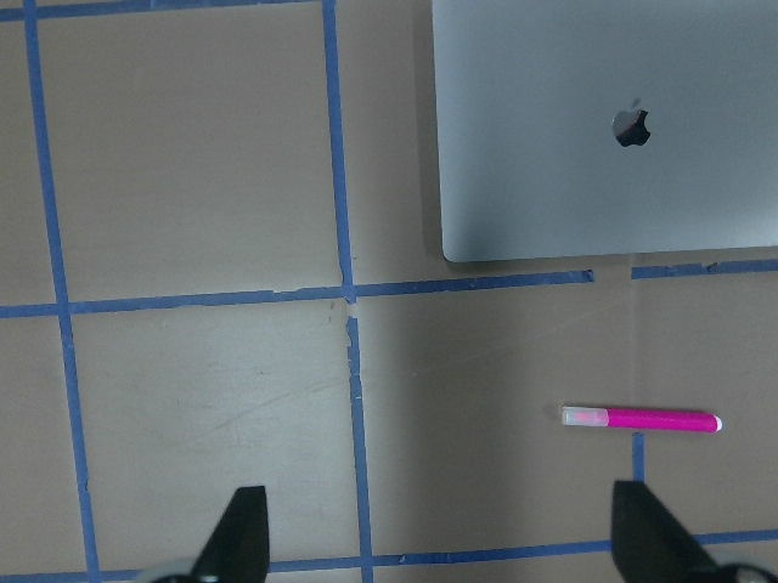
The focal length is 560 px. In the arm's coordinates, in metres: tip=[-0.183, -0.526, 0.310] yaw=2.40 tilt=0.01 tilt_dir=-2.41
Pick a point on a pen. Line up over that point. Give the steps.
Pen: at (640, 420)
Going straight down, the gripper lands at: (407, 326)
Error right in the image ≈ 0.195 m
Error up in the image ≈ -0.081 m
Image right, in the arm's axes = (cos(yaw), sin(yaw)) = (cos(2.40), sin(2.40)) = (-0.737, 0.675)
Image up, in the arm's axes = (-sin(yaw), cos(yaw)) = (-0.675, -0.737)
Move = error right × image right + error up × image up = 0.195 × (-0.737, 0.675) + (-0.081) × (-0.675, -0.737) = (-0.089, 0.191) m
Goal = tip + move = (-0.183, -0.526) + (-0.089, 0.191) = (-0.272, -0.335) m
Distance to move = √((-0.089)² + 0.191²) = 0.211 m
Lined up before moving (within 0.02 m)? 0.211 ≥ 0.02, so no
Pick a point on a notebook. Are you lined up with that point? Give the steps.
Notebook: at (585, 159)
Going straight down, the gripper lands at: (407, 326)
Error right in the image ≈ 0.144 m
Error up in the image ≈ 0.136 m
Image right, in the arm's axes = (cos(yaw), sin(yaw)) = (cos(2.40), sin(2.40)) = (-0.737, 0.675)
Image up, in the arm's axes = (-sin(yaw), cos(yaw)) = (-0.675, -0.737)
Move = error right × image right + error up × image up = 0.144 × (-0.737, 0.675) + 0.136 × (-0.675, -0.737) = (-0.198, -0.003) m
Goal = tip + move = (-0.183, -0.526) + (-0.198, -0.003) = (-0.381, -0.529) m
Distance to move = √((-0.198)² + (-0.003)²) = 0.198 m
Lined up (within 0.02 m)? 0.198 ≥ 0.02, so no
